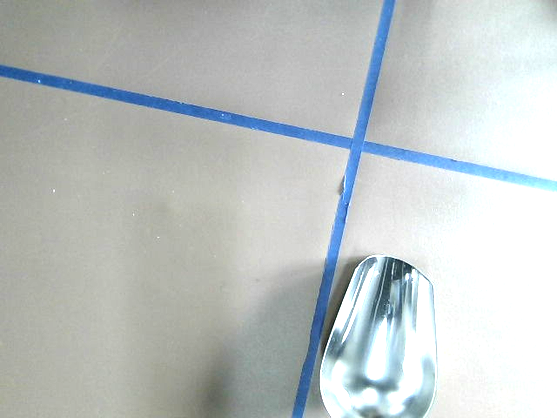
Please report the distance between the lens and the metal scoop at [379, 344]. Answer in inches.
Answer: approx. 13.8 in
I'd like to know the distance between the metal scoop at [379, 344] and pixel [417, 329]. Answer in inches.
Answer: approx. 1.5 in
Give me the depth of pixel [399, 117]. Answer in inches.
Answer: approx. 14.1 in
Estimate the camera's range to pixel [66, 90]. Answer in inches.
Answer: approx. 13.9 in
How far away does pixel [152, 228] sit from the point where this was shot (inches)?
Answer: approx. 14.2 in
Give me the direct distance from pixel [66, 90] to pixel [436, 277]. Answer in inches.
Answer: approx. 14.6 in
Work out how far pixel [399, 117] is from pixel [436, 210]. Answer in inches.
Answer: approx. 3.5 in
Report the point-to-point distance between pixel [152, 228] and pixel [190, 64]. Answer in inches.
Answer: approx. 5.9 in
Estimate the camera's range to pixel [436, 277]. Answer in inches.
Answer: approx. 14.5 in
